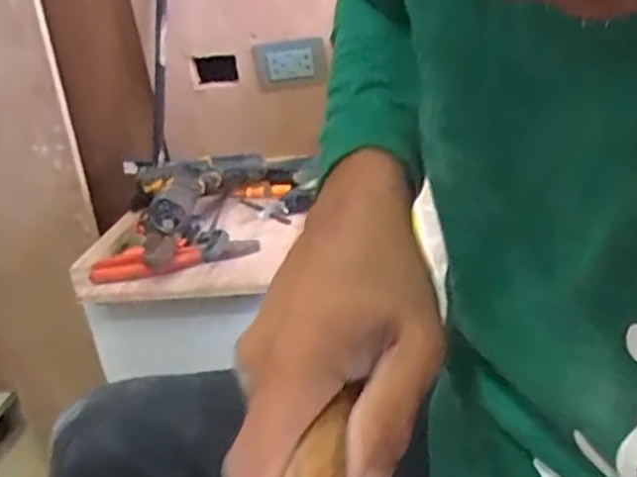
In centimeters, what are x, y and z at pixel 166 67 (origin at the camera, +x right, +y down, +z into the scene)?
(-22.8, -25.8, 105.1)

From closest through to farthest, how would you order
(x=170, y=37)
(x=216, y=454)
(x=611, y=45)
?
(x=611, y=45) → (x=216, y=454) → (x=170, y=37)

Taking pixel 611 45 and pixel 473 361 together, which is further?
pixel 473 361

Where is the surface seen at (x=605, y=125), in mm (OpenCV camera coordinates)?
(89, -35, 207)

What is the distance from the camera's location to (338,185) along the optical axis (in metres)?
0.347

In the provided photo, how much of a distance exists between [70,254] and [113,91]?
278 mm

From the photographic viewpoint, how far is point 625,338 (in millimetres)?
215

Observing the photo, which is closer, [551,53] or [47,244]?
[551,53]

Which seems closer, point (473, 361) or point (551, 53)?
point (551, 53)

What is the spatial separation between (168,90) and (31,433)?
75.1 centimetres

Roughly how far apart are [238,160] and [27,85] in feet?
1.272

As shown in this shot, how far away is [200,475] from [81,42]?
2.673ft

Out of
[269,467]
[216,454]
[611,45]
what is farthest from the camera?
[216,454]

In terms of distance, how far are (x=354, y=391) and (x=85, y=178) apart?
3.184ft

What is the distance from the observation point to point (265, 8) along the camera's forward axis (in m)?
1.047

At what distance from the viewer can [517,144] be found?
25.4 cm

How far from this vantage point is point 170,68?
41.48 inches

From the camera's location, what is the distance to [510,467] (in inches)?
12.02

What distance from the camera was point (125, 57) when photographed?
1101 mm

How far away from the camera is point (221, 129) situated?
1097mm

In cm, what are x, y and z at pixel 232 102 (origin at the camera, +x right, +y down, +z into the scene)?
(-13.5, -21.4, 108.9)

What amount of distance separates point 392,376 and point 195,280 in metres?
0.558

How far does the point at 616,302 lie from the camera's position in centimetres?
21.6
